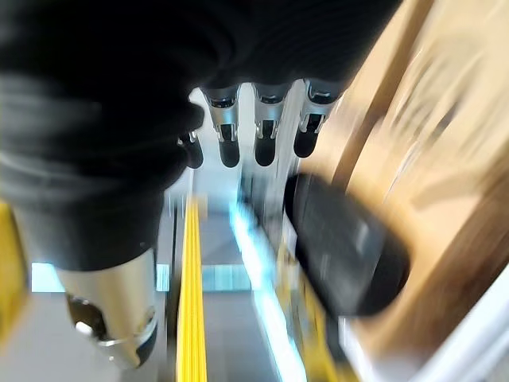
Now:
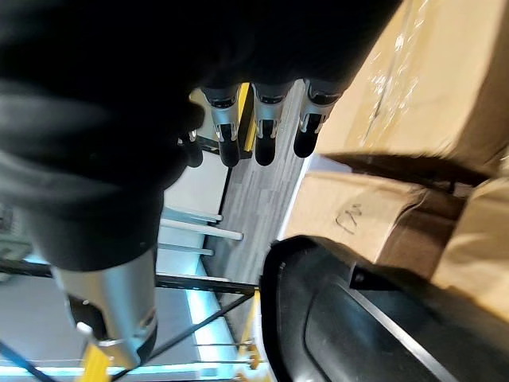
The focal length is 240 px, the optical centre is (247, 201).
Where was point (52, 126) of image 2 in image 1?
on the gripper
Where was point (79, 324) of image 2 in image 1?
on the gripper
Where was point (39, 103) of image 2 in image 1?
on the gripper
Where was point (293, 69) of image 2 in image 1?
on the gripper
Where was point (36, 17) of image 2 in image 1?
on the gripper
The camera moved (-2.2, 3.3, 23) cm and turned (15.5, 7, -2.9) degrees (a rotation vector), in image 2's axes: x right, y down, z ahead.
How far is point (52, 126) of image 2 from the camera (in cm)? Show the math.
Same point in image 1: it moves with the camera, so can't triangulate
Estimated depth ≈ 4.4 cm
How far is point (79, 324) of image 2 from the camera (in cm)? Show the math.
Same point in image 1: it moves with the camera, so can't triangulate
Estimated depth ≈ 7.2 cm
